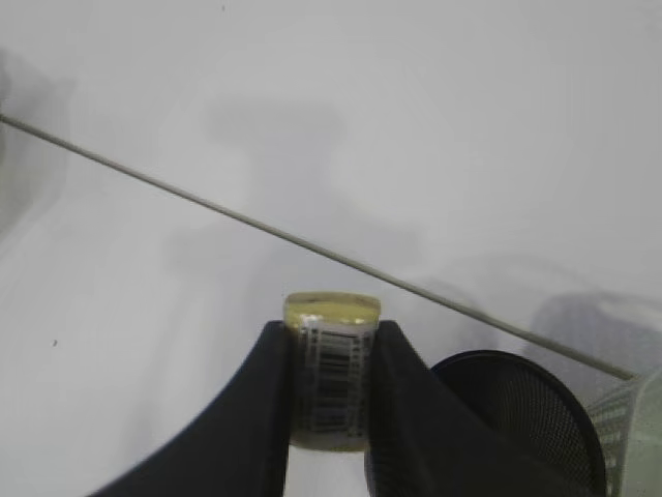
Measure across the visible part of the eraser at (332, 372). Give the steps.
True size ≈ 3.3 cm
Edge pixels: (332, 292), (332, 450)
Size in pixels = 450 - 292 = 158 px
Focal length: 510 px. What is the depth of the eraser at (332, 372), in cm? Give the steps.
Distance = focal length × true size / size in pixels = 510 × 3.3 / 158 = 10.7 cm
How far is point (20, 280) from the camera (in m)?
0.31
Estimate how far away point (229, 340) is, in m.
0.30
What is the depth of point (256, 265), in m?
0.32
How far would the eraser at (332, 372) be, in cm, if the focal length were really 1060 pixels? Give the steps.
Distance = focal length × true size / size in pixels = 1060 × 3.3 / 158 = 22.1 cm
